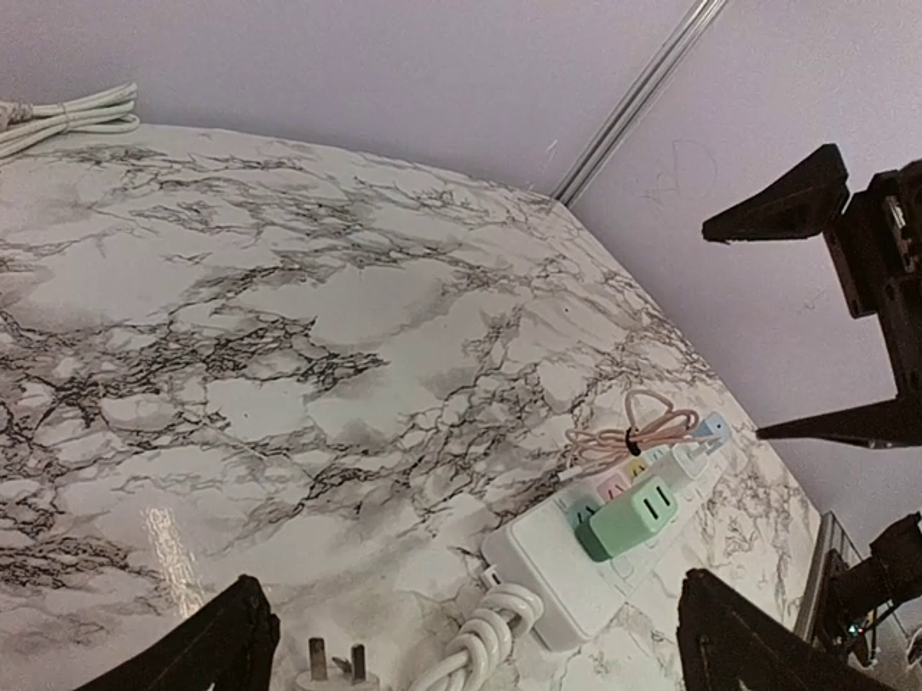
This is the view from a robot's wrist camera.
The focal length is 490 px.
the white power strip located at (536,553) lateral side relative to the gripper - Right
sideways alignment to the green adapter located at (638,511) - Right: 8 cm
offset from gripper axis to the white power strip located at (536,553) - Right: 3 cm, then down: 11 cm
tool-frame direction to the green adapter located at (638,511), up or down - Down
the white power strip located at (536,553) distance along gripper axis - 11 cm
